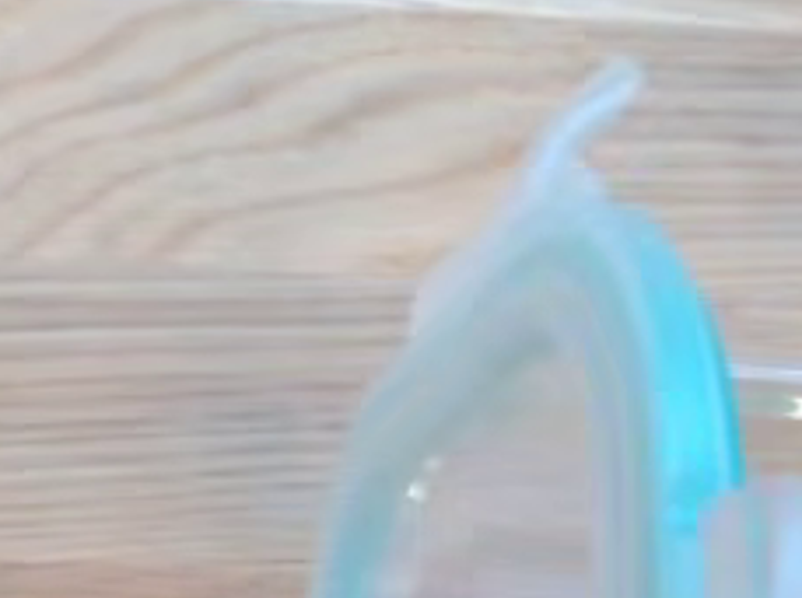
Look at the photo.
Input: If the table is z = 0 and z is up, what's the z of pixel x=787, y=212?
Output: 0 inches.
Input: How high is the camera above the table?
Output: 14 inches.
